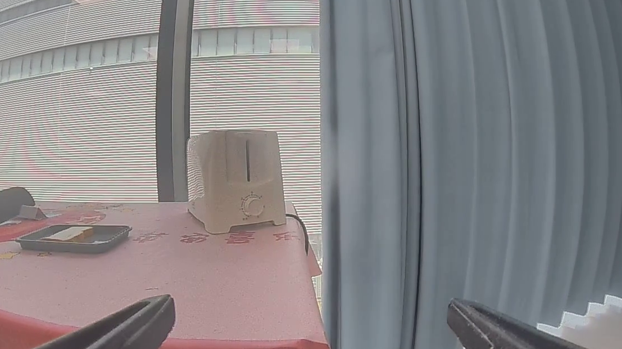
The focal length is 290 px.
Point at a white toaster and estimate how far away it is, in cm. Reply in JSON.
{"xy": [232, 166], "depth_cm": 45.0}
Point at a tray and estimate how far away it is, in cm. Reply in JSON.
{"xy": [98, 244], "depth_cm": 32.0}
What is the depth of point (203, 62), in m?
1.06
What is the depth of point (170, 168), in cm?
98.8
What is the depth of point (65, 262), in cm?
27.7
